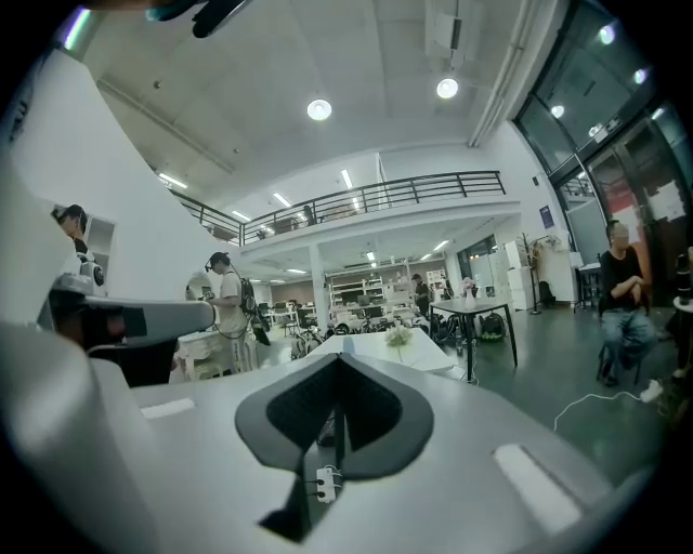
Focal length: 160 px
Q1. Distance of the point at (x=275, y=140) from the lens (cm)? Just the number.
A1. 383.0

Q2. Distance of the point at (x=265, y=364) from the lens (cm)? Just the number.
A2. 253.8

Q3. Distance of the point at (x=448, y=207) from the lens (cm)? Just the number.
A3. 304.8

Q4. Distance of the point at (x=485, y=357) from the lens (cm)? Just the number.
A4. 155.0

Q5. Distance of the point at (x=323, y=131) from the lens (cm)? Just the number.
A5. 368.5

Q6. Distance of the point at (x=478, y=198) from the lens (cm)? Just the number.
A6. 286.0

